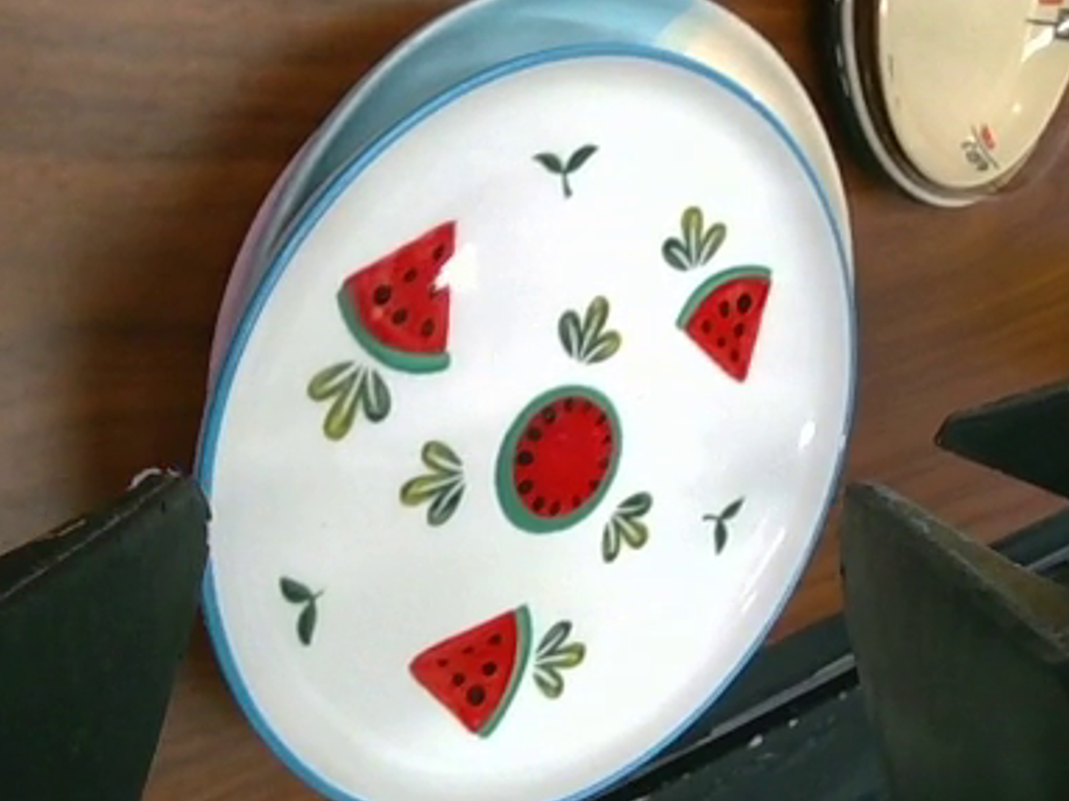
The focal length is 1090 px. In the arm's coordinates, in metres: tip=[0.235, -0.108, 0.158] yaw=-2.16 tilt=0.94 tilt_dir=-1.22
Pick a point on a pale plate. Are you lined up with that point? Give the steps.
Pale plate: at (367, 537)
Where the gripper would land if lowered vertically: (231, 386)
Gap right in the image ≈ 0.036 m
Gap up in the image ≈ -0.042 m
Image right, in the arm's axes = (cos(yaw), sin(yaw)) = (cos(-2.16), sin(-2.16)) = (-0.556, -0.831)
Image up, in the arm's axes = (-sin(yaw), cos(yaw)) = (0.831, -0.556)
Move = gap right × image right + gap up × image up = 0.036 × (-0.556, -0.831) + (-0.042) × (0.831, -0.556) = (-0.055, -0.007) m
Goal = tip + move = (0.235, -0.108) + (-0.055, -0.007) = (0.180, -0.115) m
Distance to move = √((-0.055)² + (-0.007)²) = 0.055 m
Lined up (within 0.02 m)? 0.055 ≥ 0.02, so no
